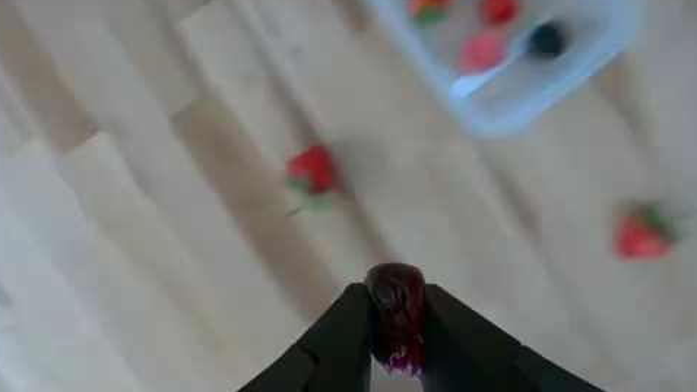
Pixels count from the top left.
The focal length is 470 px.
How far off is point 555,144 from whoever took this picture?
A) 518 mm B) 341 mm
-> B
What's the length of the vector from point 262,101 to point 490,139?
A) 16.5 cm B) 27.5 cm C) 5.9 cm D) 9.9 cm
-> A
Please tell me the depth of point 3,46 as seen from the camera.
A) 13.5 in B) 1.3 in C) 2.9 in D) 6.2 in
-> A
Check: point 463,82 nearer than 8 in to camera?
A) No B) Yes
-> A
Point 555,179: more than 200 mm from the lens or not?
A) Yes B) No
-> A
